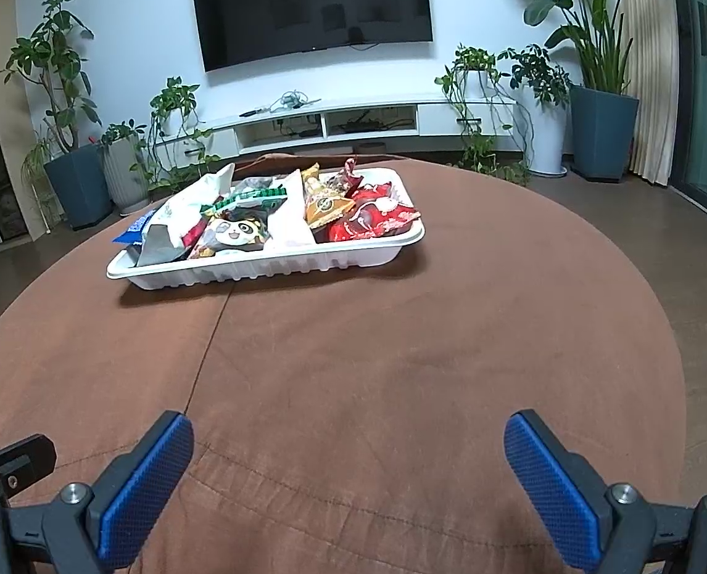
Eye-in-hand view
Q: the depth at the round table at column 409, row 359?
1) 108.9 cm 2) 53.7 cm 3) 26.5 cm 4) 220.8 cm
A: 3
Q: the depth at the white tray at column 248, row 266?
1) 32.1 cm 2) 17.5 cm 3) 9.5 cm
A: 1
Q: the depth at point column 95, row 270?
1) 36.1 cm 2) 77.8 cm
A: 1
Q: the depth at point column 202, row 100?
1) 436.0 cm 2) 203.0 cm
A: 2
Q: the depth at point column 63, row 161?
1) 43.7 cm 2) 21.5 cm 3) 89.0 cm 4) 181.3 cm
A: 4
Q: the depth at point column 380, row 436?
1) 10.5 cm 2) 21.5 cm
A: 2
